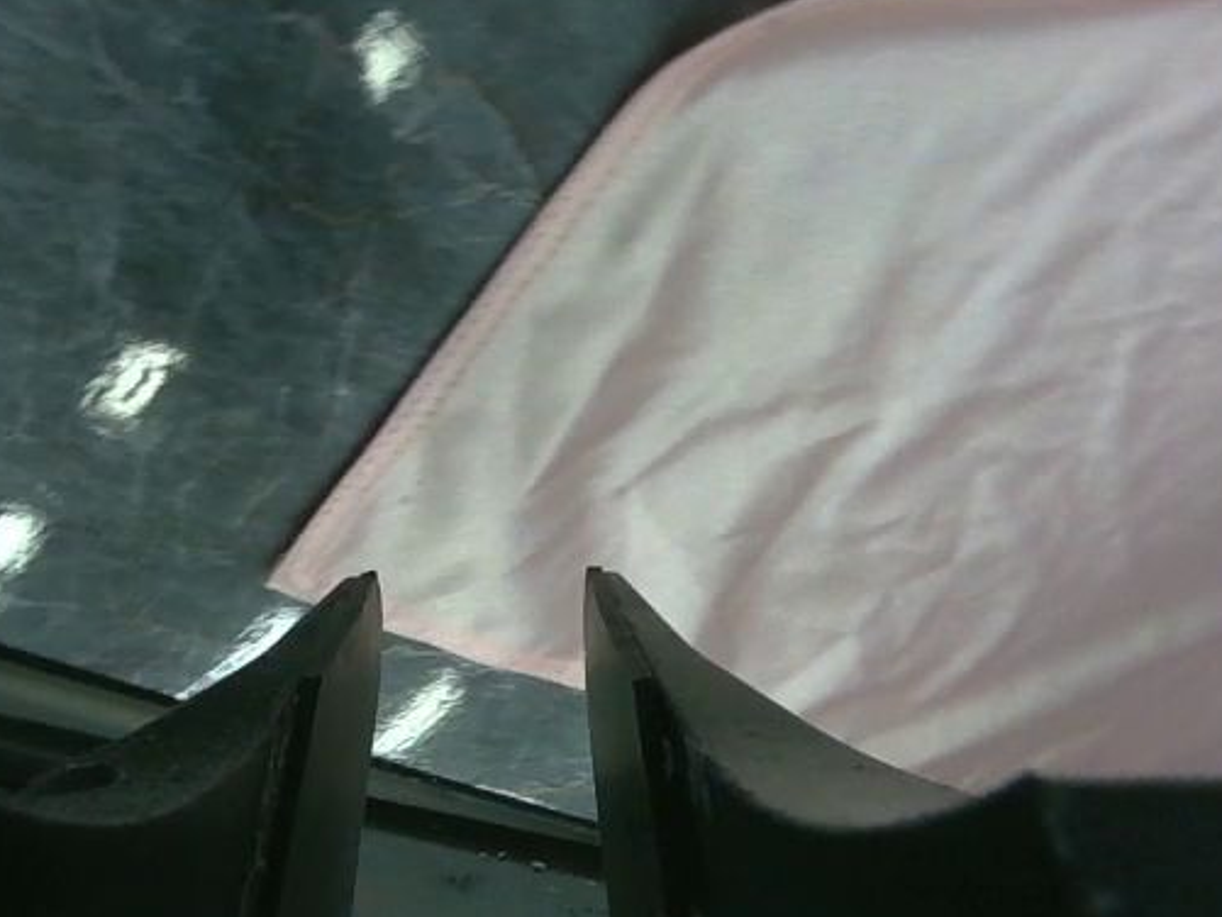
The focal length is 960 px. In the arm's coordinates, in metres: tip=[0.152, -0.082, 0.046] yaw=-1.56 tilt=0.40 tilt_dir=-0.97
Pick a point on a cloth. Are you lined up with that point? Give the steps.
Cloth: at (862, 354)
Where the gripper would land: (409, 456)
Gap right in the image ≈ 0.097 m
Gap up in the image ≈ 0.004 m
Image right, in the arm's axes = (cos(yaw), sin(yaw)) = (cos(-1.56), sin(-1.56)) = (0.011, -1.000)
Image up, in the arm's axes = (-sin(yaw), cos(yaw)) = (1.000, 0.011)
Move = gap right · image right + gap up · image up = 0.097 · (0.011, -1.000) + 0.004 · (1.000, 0.011) = (0.005, -0.097) m
Goal = tip + move = (0.152, -0.082) + (0.005, -0.097) = (0.157, -0.179) m
Length of the move = √(0.005² + (-0.097)²) = 0.097 m
Lined up (within 0.02 m)? 0.097 ≥ 0.02, so no
